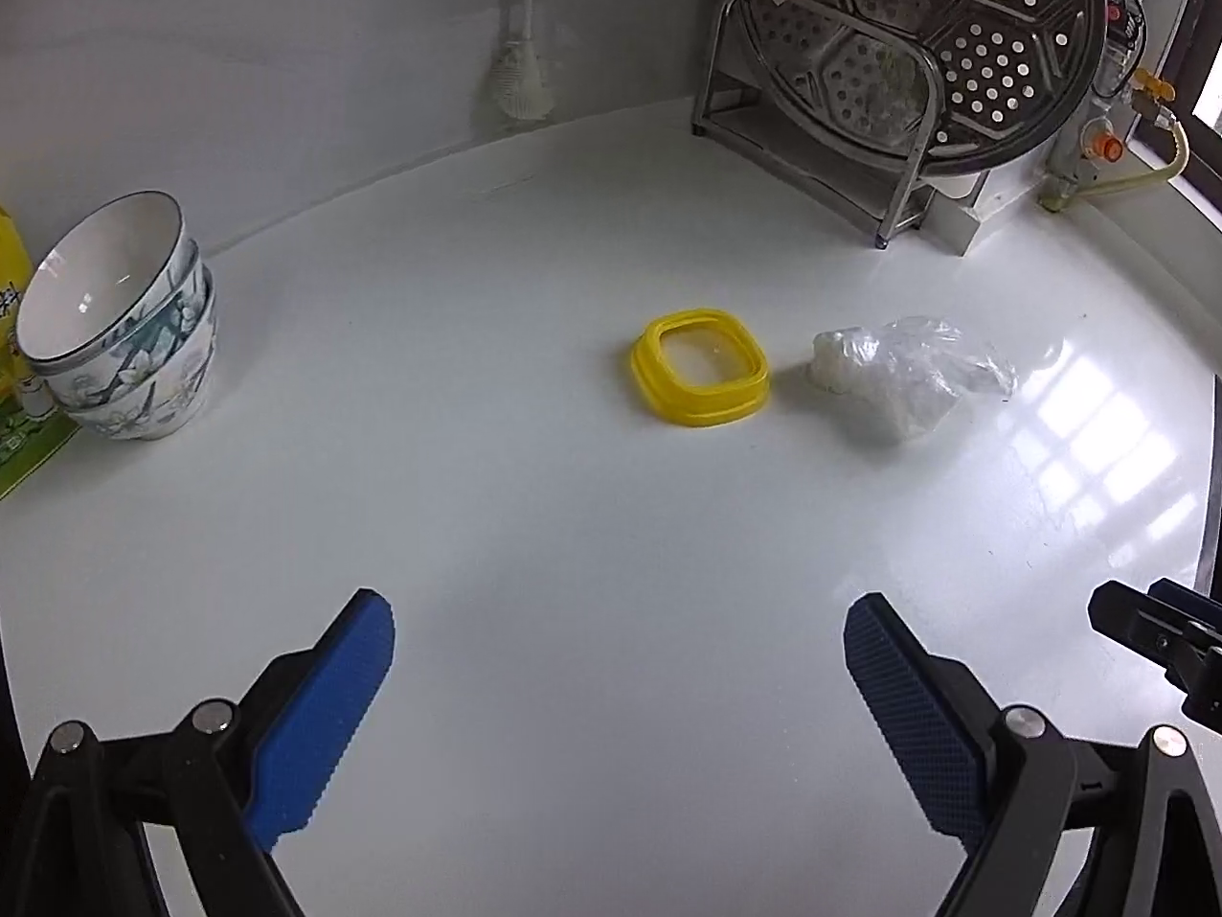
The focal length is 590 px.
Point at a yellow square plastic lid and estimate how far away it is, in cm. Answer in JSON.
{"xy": [687, 403], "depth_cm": 29.3}
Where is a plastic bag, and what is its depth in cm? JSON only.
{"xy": [920, 365], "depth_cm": 28.8}
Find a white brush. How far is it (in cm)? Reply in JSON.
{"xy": [522, 92], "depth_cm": 36.5}
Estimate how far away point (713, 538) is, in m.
0.263
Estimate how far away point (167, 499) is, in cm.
24.0
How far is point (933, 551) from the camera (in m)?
0.267
